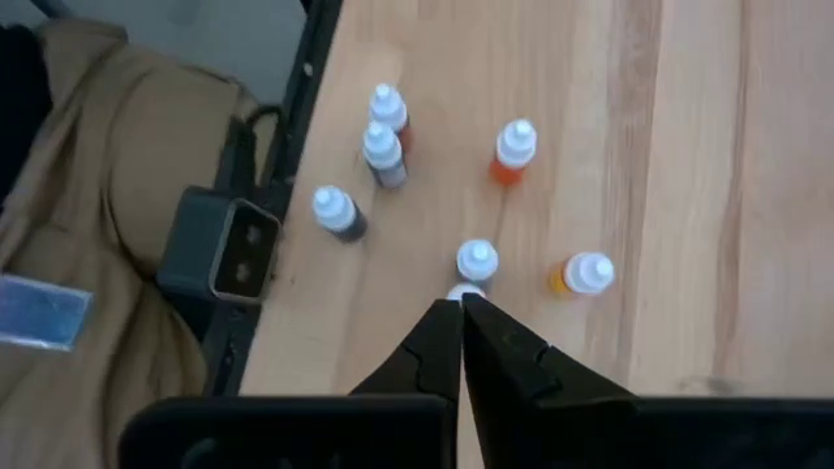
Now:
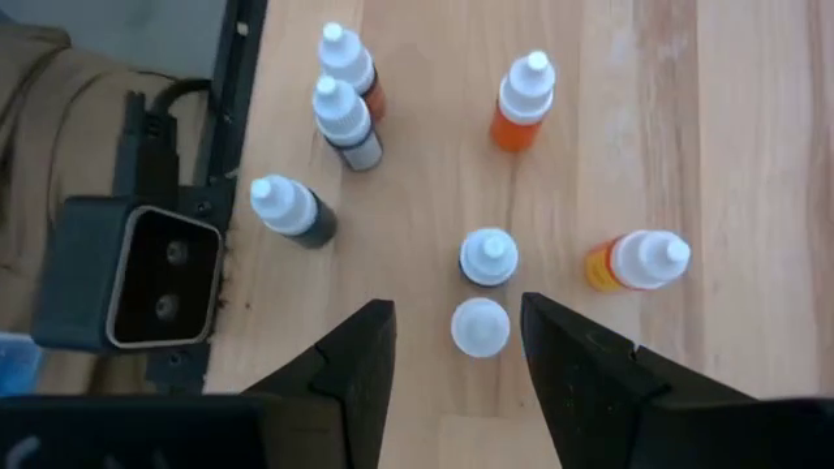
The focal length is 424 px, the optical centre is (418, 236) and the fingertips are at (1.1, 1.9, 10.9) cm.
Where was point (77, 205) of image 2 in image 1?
[195, 195]
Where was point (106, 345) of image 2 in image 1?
[208, 293]
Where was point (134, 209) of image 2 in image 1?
[232, 201]
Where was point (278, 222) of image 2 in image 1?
[329, 221]
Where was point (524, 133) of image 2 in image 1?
[512, 174]
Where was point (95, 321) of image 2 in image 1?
[205, 275]
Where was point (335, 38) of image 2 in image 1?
[384, 95]
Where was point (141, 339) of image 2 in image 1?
[226, 292]
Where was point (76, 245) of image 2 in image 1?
[193, 222]
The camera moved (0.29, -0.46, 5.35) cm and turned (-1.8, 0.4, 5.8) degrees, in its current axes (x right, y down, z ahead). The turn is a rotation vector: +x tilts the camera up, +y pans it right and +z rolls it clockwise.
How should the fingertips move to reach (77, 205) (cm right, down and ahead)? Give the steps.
In image 1: (195, 195)
Lens distortion: small
Without the rotation = (195, 195) rotated by (1.8, -0.4, -5.8) degrees = (187, 204)
Disparity in x = 187 - 77 = 110 px
Pixels from centre = 187 - 418 = -231 px
Depth = (focal length · move right - pixels from centre · move ahead) / disparity = (424 · 0.29 - (-231) · 5.35) / 110 = (122.96 - (-1235.85)) / 110 = 1358.81 / 110 = 12.4 cm
Right of the camera = (x - centre x) · depth / focal length = (77 - 418) · 12.4 / 424 = -10.0 cm
Down from the camera = (y - centre y) · depth / focal length = (205 - 236) · 12.4 / 424 = -0.9 cm
Offset = (right, down, depth) - fingertips = (-10.0, -0.9, 12.4) - (1.1, 1.9, 10.9) = (-11.1, -2.8, 1.5) cm
If I closed now, would that point be between the fingertips? no
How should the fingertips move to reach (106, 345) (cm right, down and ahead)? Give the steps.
In image 1: (208, 293)
Lens distortion: small
Without the rotation = (208, 293) rotated by (1.8, -0.4, -5.8) degrees = (211, 301)
Disparity in x = 211 - 106 = 105 px
Pixels from centre = 211 - 418 = -207 px
Depth = (focal length · move right - pixels from centre · move ahead) / disparity = (424 · 0.29 - (-207) · 5.35) / 105 = (122.96 - (-1107.45)) / 105 = 1230.41 / 105 = 11.7 cm
Right of the camera = (x - centre x) · depth / focal length = (106 - 418) · 11.7 / 424 = -8.6 cm
Down from the camera = (y - centre y) · depth / focal length = (345 - 236) · 11.7 / 424 = 3.0 cm
Offset = (right, down, depth) - fingertips = (-8.6, 3.0, 11.7) - (1.1, 1.9, 10.9) = (-9.7, 1.1, 0.8) cm
If I closed now, would that point be between the fingertips? no
